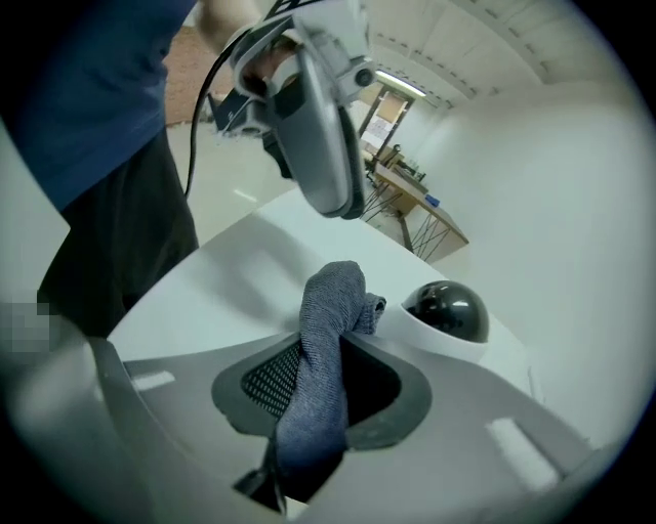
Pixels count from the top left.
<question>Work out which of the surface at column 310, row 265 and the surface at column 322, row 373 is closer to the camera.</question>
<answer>That's the surface at column 322, row 373.</answer>
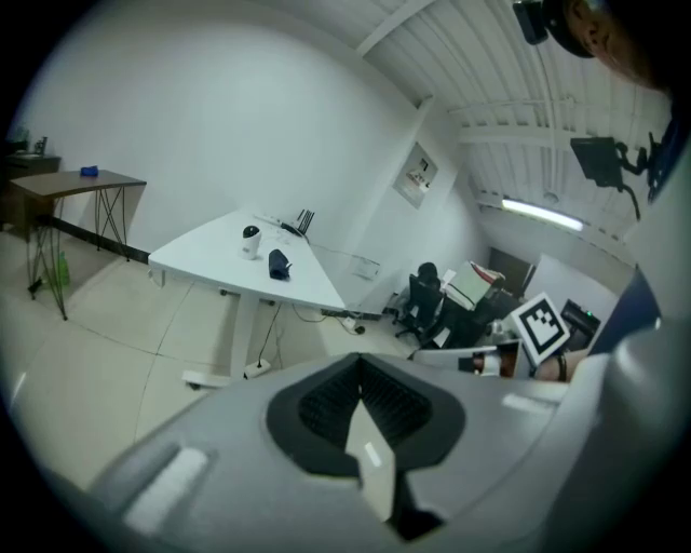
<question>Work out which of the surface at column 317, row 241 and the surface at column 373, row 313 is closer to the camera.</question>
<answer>That's the surface at column 317, row 241.</answer>
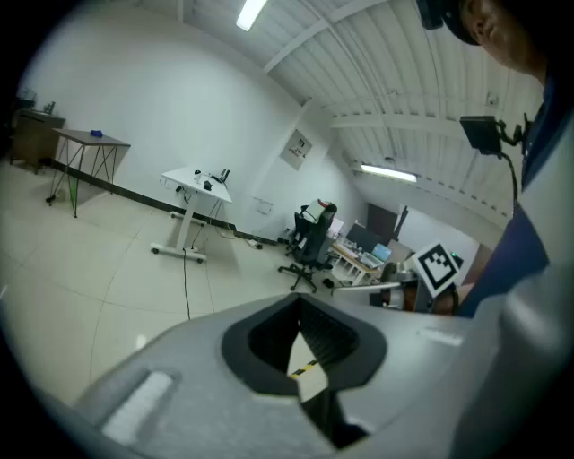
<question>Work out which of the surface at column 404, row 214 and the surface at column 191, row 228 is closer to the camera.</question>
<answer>That's the surface at column 191, row 228.</answer>
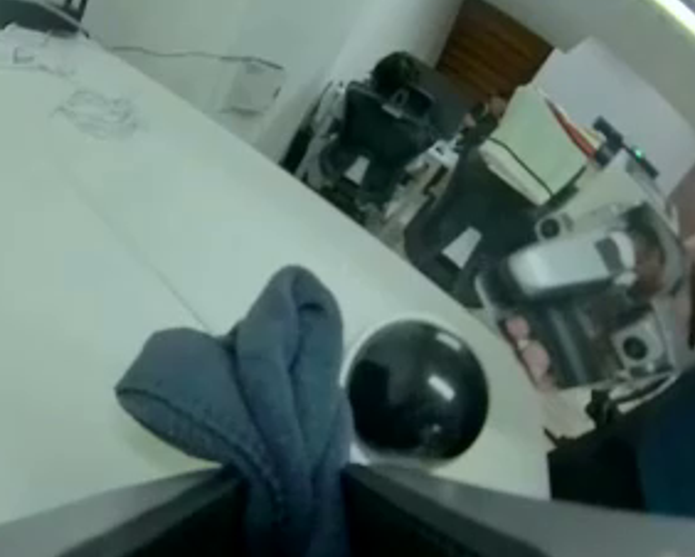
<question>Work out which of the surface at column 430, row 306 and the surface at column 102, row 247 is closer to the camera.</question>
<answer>That's the surface at column 102, row 247.</answer>
